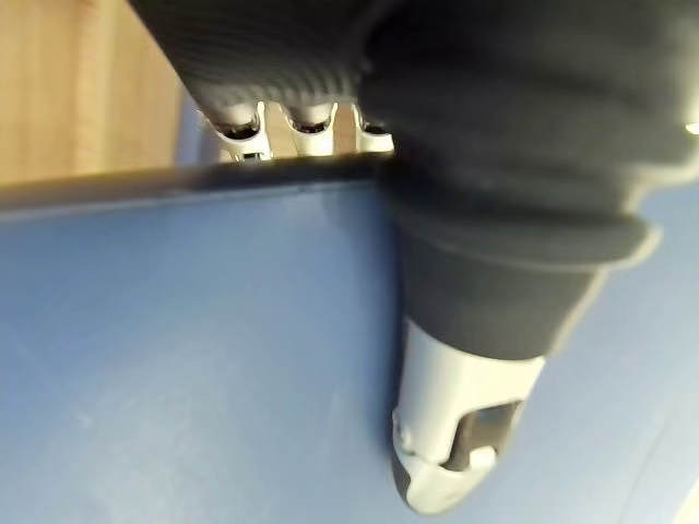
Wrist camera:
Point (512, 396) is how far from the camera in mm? 81mm
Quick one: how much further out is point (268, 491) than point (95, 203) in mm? 35mm
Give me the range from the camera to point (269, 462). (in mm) 93mm
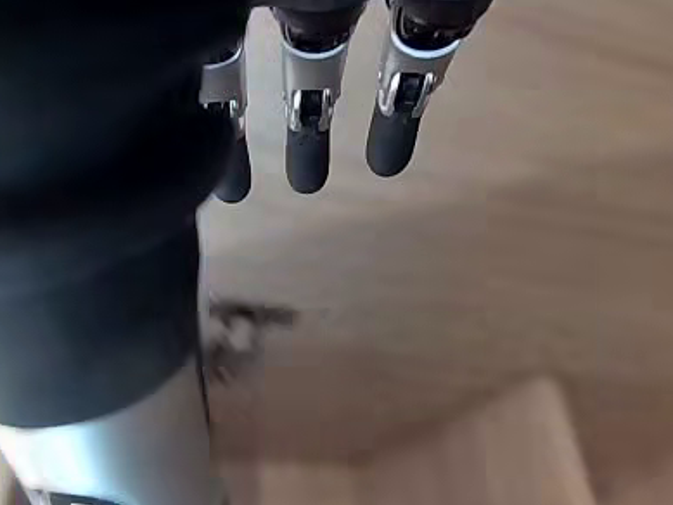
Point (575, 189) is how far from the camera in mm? 305mm
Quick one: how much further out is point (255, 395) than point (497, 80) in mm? 174mm
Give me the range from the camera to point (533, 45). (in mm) 246mm
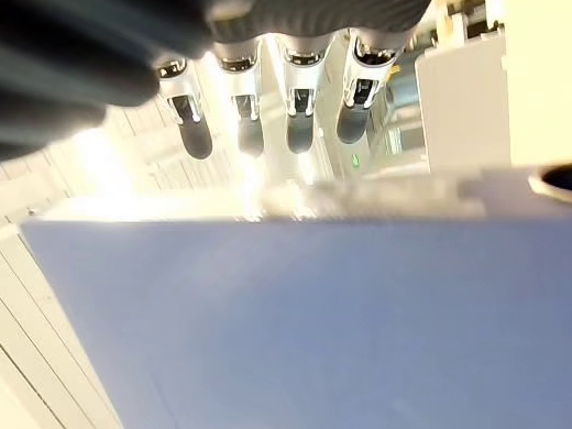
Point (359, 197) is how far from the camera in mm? 118mm
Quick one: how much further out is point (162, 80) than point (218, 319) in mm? 32mm
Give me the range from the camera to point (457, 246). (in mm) 108mm
